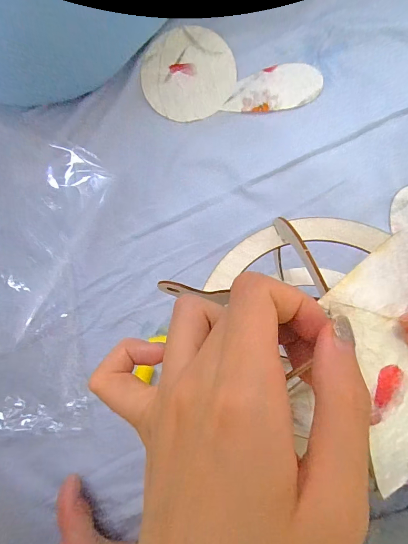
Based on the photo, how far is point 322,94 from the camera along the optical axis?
35.9cm

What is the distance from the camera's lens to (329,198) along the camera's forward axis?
1.129 feet

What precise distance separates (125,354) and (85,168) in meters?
0.282

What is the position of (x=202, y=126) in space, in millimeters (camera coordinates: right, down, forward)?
(-1, -166, 372)

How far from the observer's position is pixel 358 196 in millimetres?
343

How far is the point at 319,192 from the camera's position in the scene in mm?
346

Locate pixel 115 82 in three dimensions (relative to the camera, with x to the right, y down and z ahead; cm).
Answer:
(-10.3, -22.2, 38.2)

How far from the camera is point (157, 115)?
0.376 m

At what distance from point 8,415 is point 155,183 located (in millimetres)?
293

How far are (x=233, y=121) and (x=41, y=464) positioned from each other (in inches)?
16.67

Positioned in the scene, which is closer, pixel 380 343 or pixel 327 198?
pixel 380 343

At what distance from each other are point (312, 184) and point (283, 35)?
0.186 meters

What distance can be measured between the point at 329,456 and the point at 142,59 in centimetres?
42.6

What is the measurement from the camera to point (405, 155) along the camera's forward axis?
13.56 inches

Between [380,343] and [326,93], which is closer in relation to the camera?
[380,343]

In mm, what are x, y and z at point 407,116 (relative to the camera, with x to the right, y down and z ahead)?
(215, -164, 344)

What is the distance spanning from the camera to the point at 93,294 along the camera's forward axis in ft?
1.185

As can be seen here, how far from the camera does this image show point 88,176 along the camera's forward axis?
36.8 cm

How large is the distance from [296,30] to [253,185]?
0.642 ft

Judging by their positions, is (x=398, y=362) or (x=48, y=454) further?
(x=48, y=454)

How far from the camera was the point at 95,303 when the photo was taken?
36.1 cm
